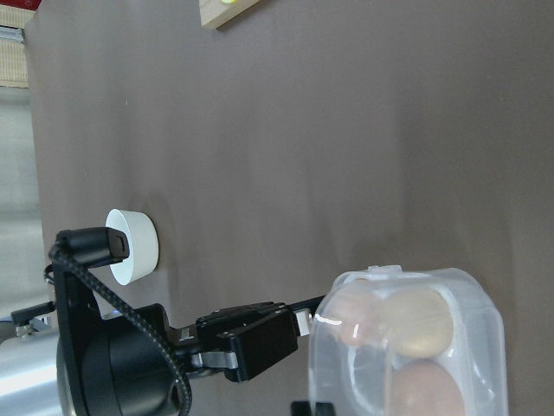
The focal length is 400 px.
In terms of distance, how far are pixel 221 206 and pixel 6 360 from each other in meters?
0.265

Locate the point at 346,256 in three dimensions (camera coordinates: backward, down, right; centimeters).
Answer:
(-33.4, 4.1, 5.7)

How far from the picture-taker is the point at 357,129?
31.3cm

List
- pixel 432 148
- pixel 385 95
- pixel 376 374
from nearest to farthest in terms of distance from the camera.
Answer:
pixel 376 374 → pixel 432 148 → pixel 385 95

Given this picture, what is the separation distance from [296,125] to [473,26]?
0.534 ft

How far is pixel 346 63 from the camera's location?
31.5 cm

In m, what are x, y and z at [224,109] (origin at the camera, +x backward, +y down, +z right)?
(-0.447, -0.108, -0.060)

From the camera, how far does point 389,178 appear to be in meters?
0.295

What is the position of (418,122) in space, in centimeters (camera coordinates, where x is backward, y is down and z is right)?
(-27.3, -5.7, 9.6)

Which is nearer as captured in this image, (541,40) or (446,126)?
(541,40)

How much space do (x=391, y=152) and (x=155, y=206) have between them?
0.423 meters

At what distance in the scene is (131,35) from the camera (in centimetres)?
62.2

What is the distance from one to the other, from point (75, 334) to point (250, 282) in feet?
0.711

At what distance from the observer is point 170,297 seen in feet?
1.969

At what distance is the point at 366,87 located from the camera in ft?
0.994

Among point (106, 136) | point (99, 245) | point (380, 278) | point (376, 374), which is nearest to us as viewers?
point (376, 374)

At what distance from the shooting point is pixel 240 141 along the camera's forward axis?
432mm

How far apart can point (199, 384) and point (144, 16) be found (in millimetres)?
528

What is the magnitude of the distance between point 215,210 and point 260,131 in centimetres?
12.8

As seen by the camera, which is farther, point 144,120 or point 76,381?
point 144,120

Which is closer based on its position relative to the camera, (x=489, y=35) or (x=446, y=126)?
(x=489, y=35)

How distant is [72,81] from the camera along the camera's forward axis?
89.3cm

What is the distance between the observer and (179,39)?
0.508 m
